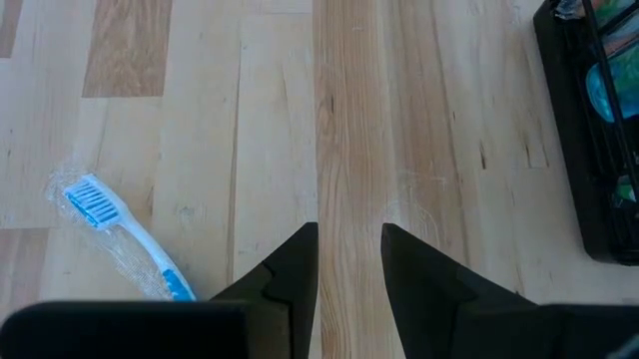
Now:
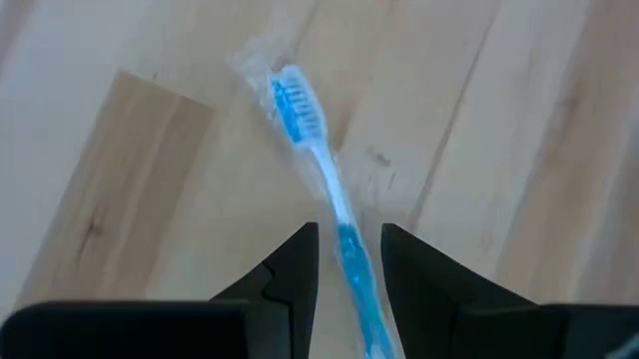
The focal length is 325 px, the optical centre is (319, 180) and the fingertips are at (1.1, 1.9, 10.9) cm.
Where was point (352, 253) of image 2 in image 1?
[177, 293]
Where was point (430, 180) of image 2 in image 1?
[233, 205]
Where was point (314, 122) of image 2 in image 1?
[110, 206]
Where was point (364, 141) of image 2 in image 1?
[170, 202]
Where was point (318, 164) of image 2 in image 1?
[132, 234]
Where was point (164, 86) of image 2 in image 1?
[8, 226]
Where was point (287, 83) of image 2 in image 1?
[79, 189]
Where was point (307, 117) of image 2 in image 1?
[102, 205]
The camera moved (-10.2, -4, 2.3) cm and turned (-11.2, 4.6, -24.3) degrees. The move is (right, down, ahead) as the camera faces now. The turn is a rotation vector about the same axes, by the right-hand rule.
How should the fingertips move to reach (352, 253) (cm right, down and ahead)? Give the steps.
Match in image 1: (177, 293)
Lens distortion: small
Without the rotation = (177, 293) rotated by (11.2, -4.6, 24.3) degrees = (128, 157)
Shift in x = 128 - 352 = -224 px
Pixels from centre = 128 - 319 = -191 px
Depth = (focal length · move right - pixels from centre · move ahead) / shift = (325 · (-10.2) - (-191) · 2.3) / (-224) = (-3315 - (-439.3)) / (-224) = -2875.7 / (-224) = 12.8 cm
Right of the camera = (x - centre x) · depth / focal length = (352 - 319) · 12.8 / 325 = 1.3 cm
Down from the camera = (y - centre y) · depth / focal length = (253 - 180) · 12.8 / 325 = 2.9 cm
From the fingertips = (right, down, depth) - fingertips = (1.3, 2.9, 12.8) - (1.1, 1.9, 10.9) = (0.2, 1.0, 1.9) cm
Would closing now pinch that exact spot? maybe
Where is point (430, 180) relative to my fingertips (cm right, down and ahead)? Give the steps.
Match in image 1: (233, 205)
Lens distortion: small
Without the rotation = (233, 205) rotated by (11.2, -4.6, 24.3) degrees = (214, 98)
Shift in x = 214 - 430 = -216 px
Pixels from centre = 214 - 319 = -105 px
Depth = (focal length · move right - pixels from centre · move ahead) / shift = (325 · (-10.2) - (-105) · 2.3) / (-216) = (-3315 - (-241.5)) / (-216) = -3073.5 / (-216) = 14.2 cm
Right of the camera = (x - centre x) · depth / focal length = (430 - 319) · 14.2 / 325 = 4.8 cm
Down from the camera = (y - centre y) · depth / focal length = (180 - 180) · 14.2 / 325 = 0.0 cm
From the fingertips = (right, down, depth) - fingertips = (4.8, 0.0, 14.2) - (1.1, 1.9, 10.9) = (3.7, -1.9, 3.3) cm
Would closing now pinch that exact spot? no
